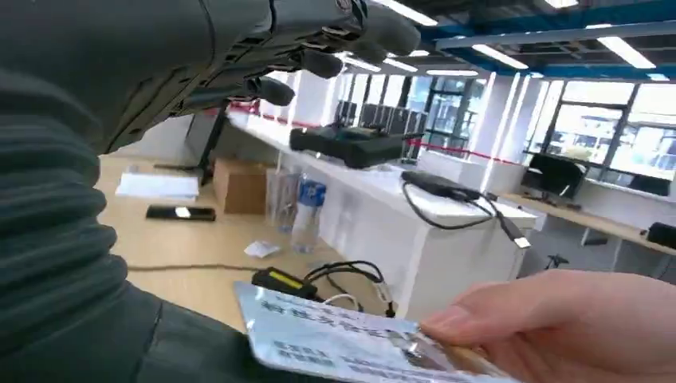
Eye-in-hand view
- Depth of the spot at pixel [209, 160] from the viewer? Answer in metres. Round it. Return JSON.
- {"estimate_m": 1.19}
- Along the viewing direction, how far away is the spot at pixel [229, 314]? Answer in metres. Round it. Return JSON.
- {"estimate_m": 0.52}
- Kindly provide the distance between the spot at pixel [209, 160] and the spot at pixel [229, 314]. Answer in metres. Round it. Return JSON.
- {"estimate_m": 0.79}
